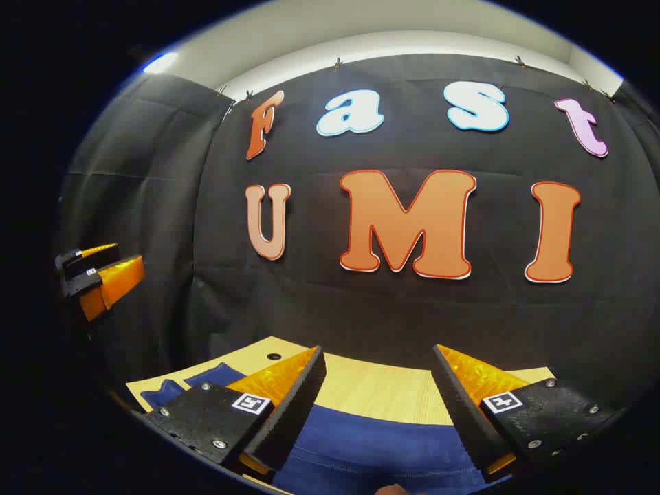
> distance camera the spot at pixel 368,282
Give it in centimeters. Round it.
62 centimeters
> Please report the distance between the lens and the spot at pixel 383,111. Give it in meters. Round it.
0.54 meters
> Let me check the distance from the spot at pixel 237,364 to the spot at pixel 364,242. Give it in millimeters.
660 millimeters
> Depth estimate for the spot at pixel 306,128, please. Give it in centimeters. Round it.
66 centimeters
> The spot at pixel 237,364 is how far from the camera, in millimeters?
639 millimeters
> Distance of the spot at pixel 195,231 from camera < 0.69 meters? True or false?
false
